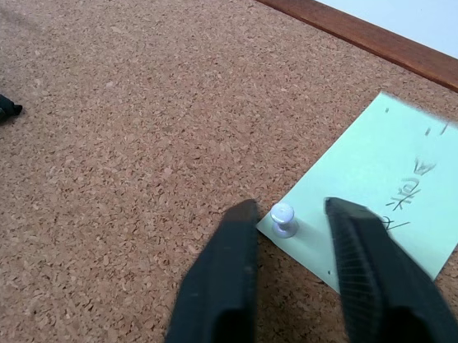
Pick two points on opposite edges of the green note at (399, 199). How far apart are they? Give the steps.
Real span ≈ 5.1 cm
Opposite edges: (330, 147), (456, 243)
Span in pixels = sqrt((456 - 330)^2 + (243 - 147)^2) = 158 px
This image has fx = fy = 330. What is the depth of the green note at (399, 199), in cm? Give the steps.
Depth = focal length * real span / span in pixels = 330 * 5.1 / 158 = 10.7 cm
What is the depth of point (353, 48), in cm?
15.6
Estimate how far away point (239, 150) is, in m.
0.122
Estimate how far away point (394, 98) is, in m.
0.135
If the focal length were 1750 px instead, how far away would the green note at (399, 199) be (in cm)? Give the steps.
Depth = focal length * real span / span in pixels = 1750 * 5.1 / 158 = 56.5 cm
